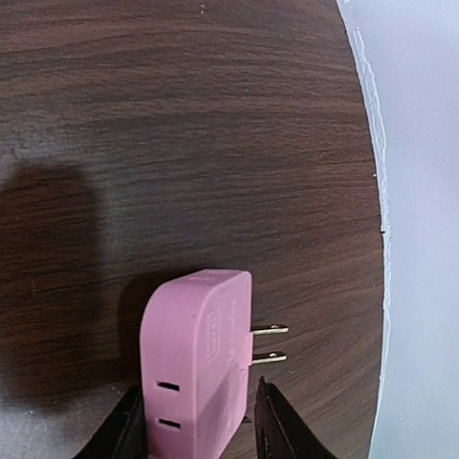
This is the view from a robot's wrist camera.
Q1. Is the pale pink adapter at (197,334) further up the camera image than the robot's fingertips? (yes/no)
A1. yes

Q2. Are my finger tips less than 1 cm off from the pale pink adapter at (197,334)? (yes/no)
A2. no

